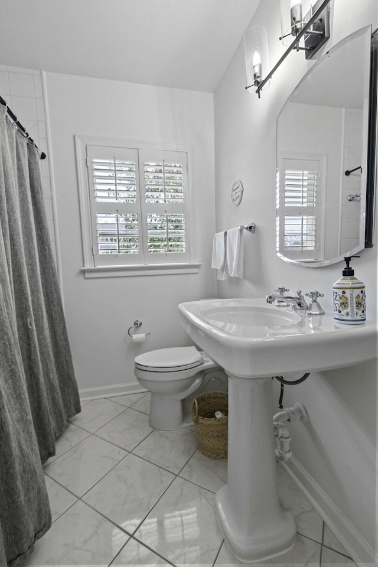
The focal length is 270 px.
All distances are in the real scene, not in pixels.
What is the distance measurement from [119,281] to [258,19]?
177cm

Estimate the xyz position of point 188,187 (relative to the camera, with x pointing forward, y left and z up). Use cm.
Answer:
(215, 0, 76)

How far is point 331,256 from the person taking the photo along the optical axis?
1.00 metres

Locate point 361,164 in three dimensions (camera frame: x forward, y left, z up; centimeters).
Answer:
(86, -55, 38)

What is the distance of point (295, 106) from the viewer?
1.16 metres

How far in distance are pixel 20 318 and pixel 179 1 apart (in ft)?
5.94

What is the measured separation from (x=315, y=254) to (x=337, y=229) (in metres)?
0.15

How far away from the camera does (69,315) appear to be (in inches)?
78.6

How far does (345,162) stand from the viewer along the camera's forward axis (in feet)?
3.05

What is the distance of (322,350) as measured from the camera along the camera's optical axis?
0.71 m

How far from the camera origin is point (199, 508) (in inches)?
44.1

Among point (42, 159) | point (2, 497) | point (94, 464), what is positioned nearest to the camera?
point (2, 497)

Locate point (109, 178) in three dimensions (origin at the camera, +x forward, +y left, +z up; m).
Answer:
(2.00, 0.59, 0.78)

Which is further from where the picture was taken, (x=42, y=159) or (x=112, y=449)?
(x=42, y=159)

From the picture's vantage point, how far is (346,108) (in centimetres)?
91

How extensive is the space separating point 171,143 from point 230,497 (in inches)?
86.5

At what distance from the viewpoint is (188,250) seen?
2191 mm

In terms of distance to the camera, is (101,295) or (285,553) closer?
(285,553)

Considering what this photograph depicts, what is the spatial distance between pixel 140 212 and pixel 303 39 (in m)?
1.36

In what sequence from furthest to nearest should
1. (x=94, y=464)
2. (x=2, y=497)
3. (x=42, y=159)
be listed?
(x=42, y=159) > (x=94, y=464) > (x=2, y=497)

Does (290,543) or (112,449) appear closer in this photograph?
(290,543)

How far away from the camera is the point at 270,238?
1442mm

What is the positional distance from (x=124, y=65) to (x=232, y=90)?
74 centimetres
